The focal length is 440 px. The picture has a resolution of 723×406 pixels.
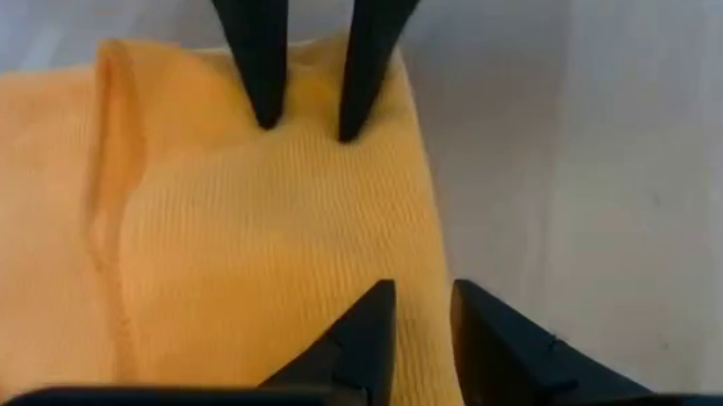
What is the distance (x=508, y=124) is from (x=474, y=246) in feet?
0.16

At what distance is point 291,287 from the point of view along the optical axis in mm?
143

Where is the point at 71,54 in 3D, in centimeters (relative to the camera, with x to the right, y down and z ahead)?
(-12.8, -6.5, 20.0)

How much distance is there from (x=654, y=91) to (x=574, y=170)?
0.04 m

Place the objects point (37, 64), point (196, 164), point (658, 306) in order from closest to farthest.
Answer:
point (658, 306), point (196, 164), point (37, 64)

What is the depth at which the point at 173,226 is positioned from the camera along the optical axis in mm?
155

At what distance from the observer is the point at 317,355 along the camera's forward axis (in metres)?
0.06

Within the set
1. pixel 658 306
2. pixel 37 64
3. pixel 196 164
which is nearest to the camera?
pixel 658 306

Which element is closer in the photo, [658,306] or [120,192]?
[658,306]

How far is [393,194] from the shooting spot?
0.15m

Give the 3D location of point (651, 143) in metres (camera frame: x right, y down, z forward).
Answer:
(0.102, -0.021, 0.150)

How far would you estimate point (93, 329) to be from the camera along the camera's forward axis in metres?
0.15

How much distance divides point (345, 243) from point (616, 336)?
0.291 feet

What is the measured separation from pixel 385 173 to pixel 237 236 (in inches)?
2.17

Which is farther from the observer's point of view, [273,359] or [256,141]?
[256,141]

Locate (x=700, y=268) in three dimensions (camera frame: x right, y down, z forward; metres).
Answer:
(0.107, 0.021, 0.133)

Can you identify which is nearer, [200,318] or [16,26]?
[200,318]

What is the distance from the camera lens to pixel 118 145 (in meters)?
0.17

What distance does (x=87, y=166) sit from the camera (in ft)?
0.56

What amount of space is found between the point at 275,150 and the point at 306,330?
67 millimetres

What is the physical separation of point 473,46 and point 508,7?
2.4 cm

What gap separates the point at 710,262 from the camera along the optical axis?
0.13 meters

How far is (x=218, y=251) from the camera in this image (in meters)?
0.15
